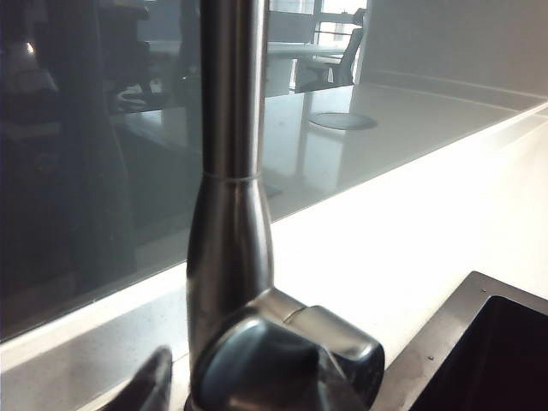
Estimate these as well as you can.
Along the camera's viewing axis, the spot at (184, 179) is 0.238 meters out.
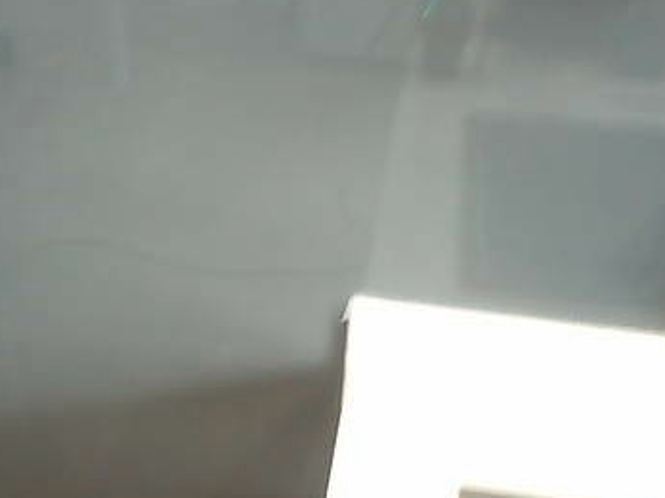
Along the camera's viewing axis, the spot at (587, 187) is 0.587 meters out.
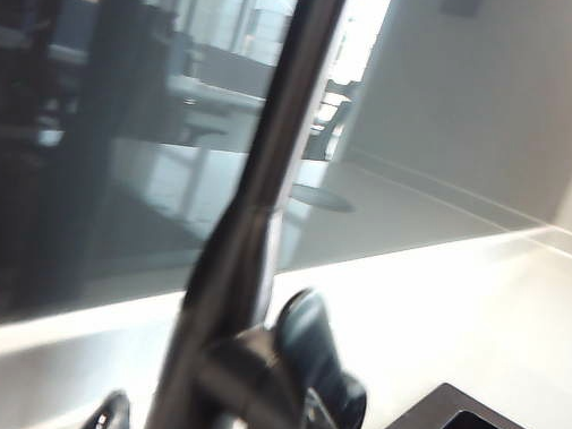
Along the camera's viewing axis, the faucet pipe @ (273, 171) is 0.223 meters out.
